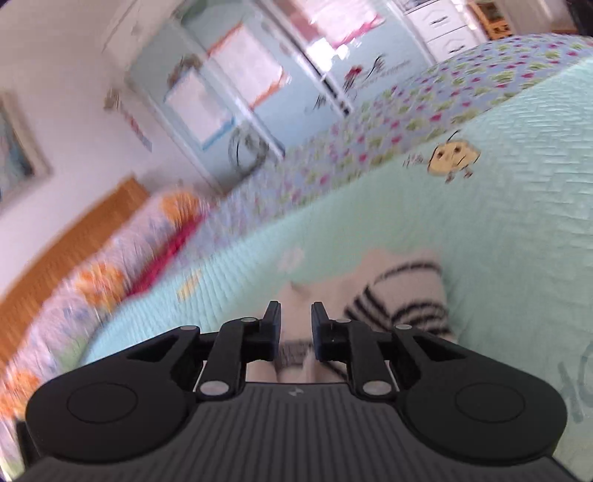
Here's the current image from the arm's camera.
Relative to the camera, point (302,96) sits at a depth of 1.84 m.
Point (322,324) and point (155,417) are 0.07 m apart.
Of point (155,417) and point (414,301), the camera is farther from point (414,301).
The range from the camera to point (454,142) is 0.34 m.
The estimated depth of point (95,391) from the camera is 0.05 m.
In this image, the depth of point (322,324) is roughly 0.10 m.
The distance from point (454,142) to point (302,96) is 1.77 m.
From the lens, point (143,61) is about 1.79 m away.
